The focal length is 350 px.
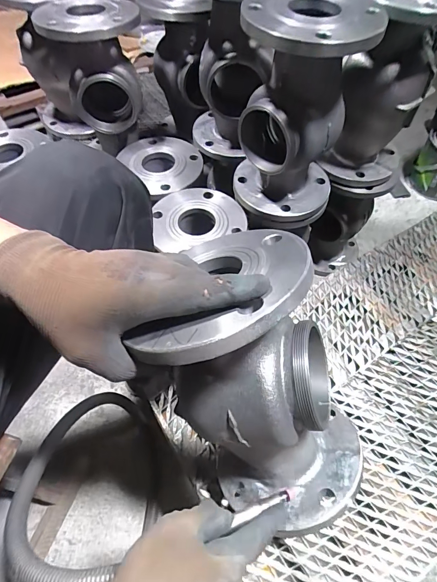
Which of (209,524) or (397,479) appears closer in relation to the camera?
(209,524)

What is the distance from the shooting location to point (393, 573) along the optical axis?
410 mm

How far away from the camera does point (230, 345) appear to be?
228mm

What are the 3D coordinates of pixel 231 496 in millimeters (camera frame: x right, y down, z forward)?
(16, 241, 403)

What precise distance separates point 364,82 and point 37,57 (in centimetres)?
64.8

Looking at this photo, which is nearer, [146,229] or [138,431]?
[146,229]

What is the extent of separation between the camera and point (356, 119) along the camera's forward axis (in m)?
0.577

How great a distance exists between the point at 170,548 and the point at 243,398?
0.131 meters

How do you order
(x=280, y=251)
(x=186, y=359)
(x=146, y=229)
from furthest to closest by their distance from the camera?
(x=146, y=229)
(x=280, y=251)
(x=186, y=359)

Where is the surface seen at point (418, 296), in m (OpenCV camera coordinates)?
(0.369, 0.011, 0.628)

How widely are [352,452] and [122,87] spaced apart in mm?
700

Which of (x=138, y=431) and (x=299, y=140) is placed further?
(x=138, y=431)

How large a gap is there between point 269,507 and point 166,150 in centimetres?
64.4

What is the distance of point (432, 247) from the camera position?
69.2 centimetres

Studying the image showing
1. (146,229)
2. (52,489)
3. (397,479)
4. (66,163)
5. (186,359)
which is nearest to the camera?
(186,359)

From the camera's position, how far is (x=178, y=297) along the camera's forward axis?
23.8cm

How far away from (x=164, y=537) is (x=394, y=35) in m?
0.675

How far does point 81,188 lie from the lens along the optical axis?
338 millimetres

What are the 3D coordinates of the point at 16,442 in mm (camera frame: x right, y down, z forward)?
(-252, 189, 440)

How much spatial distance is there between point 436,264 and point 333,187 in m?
0.253

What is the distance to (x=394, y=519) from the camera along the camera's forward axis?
0.443 m

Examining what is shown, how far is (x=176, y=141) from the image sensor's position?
29.22 inches

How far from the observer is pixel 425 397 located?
530 mm
